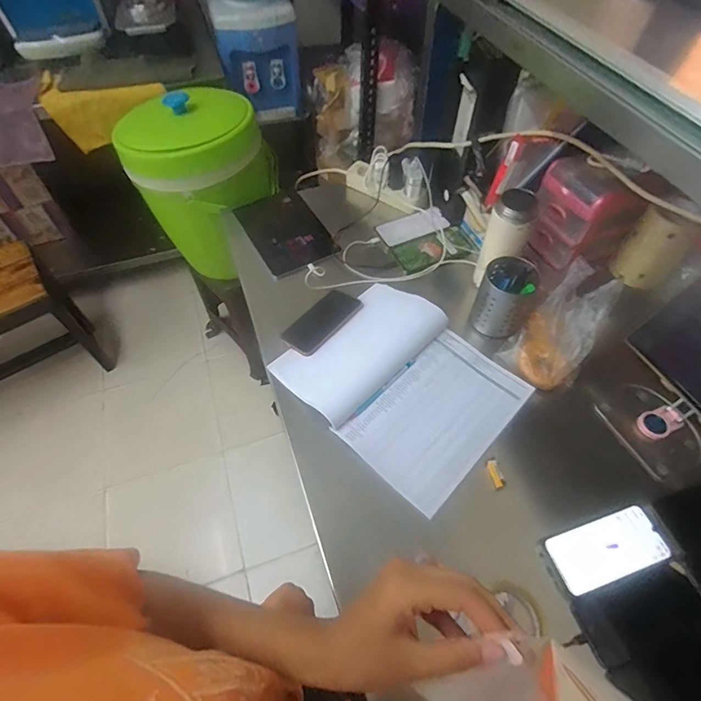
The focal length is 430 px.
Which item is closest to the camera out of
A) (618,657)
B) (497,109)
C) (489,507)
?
(618,657)

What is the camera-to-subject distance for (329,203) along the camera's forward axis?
3.597ft

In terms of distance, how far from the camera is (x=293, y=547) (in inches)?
49.26

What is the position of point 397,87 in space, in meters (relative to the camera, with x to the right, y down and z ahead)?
(0.141, -0.790, 1.274)

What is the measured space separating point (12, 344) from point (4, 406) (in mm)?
295

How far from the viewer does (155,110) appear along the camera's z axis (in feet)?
3.222

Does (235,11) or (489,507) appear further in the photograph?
(235,11)

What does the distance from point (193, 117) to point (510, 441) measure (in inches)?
39.03

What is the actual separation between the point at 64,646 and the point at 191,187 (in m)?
0.985

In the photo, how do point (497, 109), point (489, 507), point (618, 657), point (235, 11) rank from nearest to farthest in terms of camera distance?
point (618, 657)
point (489, 507)
point (497, 109)
point (235, 11)

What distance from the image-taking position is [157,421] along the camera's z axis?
1598mm

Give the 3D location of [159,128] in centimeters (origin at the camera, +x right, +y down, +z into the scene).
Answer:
(-44.5, -51.6, 98.9)

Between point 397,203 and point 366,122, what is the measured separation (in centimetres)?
50.9

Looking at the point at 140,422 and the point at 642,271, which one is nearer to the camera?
the point at 642,271

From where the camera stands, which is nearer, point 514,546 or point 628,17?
point 514,546

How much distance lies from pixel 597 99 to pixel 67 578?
0.912 metres

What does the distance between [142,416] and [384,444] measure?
48.81 inches

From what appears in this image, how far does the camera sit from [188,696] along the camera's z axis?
0.752 ft

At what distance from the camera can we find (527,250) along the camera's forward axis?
84.3 cm

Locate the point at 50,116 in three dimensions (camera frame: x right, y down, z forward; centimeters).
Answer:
(-84.5, -65.8, 119.7)

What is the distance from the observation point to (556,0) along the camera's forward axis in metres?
0.885

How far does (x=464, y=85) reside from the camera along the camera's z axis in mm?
769

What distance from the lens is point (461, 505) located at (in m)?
0.669
